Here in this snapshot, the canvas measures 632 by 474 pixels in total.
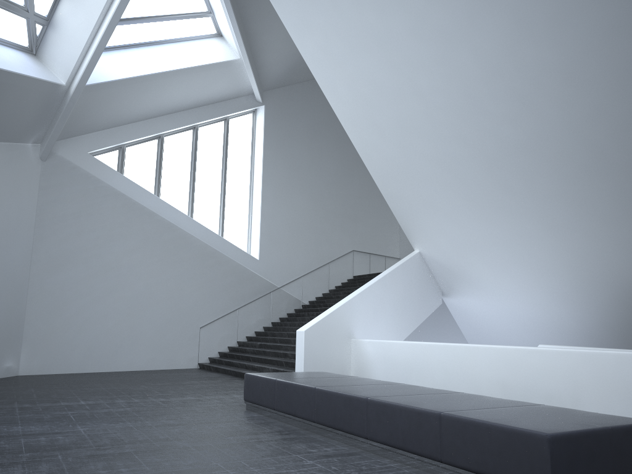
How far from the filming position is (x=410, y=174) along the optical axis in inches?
530

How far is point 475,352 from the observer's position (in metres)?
9.67

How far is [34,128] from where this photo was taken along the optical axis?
13.6 metres

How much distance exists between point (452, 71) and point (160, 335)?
11.5 m

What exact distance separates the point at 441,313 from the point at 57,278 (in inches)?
588

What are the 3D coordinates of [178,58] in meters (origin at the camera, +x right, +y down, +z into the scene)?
(-4.03, -5.25, 16.08)

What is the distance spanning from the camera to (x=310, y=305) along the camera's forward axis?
66.7 ft

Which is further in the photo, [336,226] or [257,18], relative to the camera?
[336,226]

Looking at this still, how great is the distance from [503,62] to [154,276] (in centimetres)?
1185

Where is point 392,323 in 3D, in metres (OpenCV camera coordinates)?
(2.07, 2.35, 14.85)

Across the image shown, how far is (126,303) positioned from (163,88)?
639 cm

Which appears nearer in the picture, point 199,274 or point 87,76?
point 87,76

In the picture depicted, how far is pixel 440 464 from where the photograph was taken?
494cm

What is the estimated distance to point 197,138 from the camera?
18.9 m

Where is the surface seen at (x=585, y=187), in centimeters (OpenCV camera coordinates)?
(468, -86, 950)

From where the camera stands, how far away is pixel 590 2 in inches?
273

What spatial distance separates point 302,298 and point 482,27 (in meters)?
14.1

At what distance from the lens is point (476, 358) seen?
9644 millimetres

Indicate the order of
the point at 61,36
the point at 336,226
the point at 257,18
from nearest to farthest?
the point at 61,36 → the point at 257,18 → the point at 336,226

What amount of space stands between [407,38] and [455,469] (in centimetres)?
754

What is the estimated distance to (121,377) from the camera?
13.8m

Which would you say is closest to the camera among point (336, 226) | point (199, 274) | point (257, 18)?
point (257, 18)

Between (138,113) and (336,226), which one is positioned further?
(336,226)
